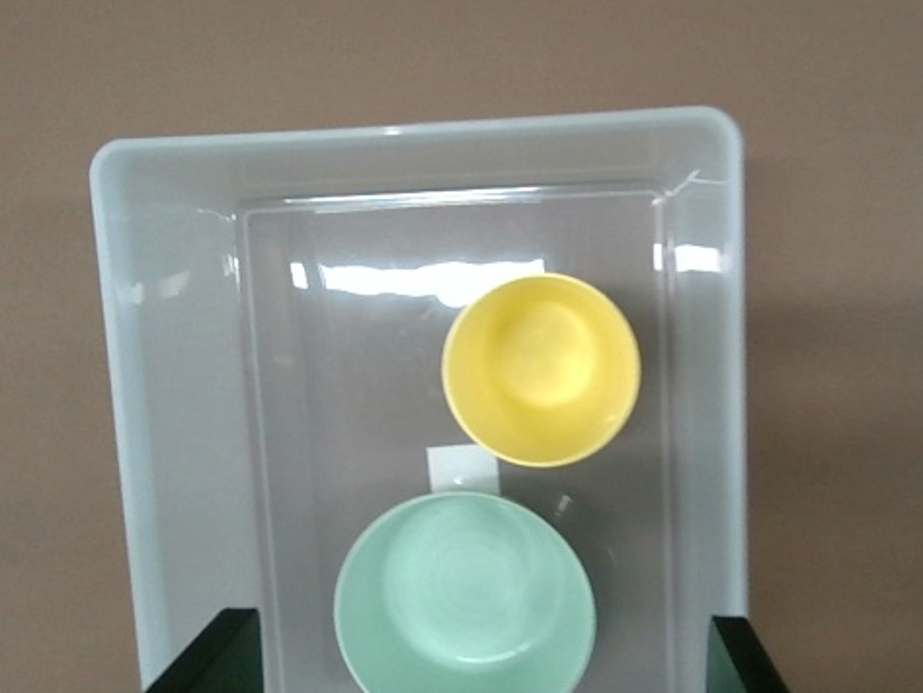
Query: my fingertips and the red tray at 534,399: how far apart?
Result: I'd need a view that shows the red tray, and this one doesn't.
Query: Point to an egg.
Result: I don't see an egg.
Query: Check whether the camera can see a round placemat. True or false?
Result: false
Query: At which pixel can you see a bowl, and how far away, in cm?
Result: 465,615, 39.7 centimeters
